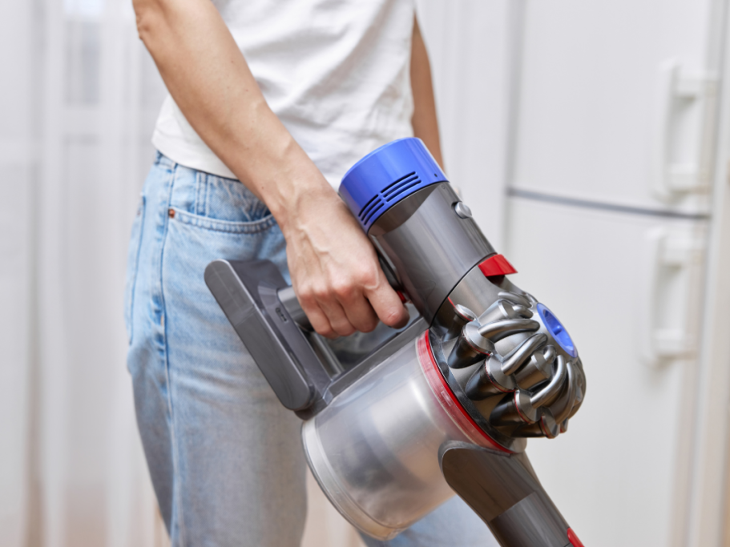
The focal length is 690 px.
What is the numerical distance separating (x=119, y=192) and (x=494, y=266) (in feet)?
3.63

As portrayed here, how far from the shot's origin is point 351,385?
557 millimetres

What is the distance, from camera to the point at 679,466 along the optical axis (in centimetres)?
120

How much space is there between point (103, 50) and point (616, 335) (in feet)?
3.80

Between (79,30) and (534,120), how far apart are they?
0.98 meters

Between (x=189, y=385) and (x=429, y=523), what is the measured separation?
0.27m

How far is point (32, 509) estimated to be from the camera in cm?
150

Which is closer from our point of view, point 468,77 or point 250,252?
point 250,252

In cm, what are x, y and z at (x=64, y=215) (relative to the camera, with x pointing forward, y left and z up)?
(142, 63, 12)

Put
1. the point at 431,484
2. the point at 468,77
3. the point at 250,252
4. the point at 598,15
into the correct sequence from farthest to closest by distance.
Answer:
the point at 468,77 > the point at 598,15 > the point at 250,252 > the point at 431,484

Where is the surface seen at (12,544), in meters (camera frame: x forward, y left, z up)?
(1.45, 0.75, -0.58)

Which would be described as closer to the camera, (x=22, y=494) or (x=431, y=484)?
(x=431, y=484)

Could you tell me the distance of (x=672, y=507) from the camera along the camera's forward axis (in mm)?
1211

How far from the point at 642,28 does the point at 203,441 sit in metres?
1.02

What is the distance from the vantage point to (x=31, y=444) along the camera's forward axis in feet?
4.83

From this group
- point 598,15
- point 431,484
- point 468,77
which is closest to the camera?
point 431,484

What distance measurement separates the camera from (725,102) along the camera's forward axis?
1117 millimetres

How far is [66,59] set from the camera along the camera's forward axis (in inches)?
53.8

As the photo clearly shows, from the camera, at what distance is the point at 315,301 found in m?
0.56

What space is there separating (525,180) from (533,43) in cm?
30

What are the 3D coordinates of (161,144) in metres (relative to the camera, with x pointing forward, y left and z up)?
(0.66, 0.20, 0.12)

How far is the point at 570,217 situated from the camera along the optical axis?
4.63ft

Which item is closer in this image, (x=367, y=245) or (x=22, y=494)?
(x=367, y=245)
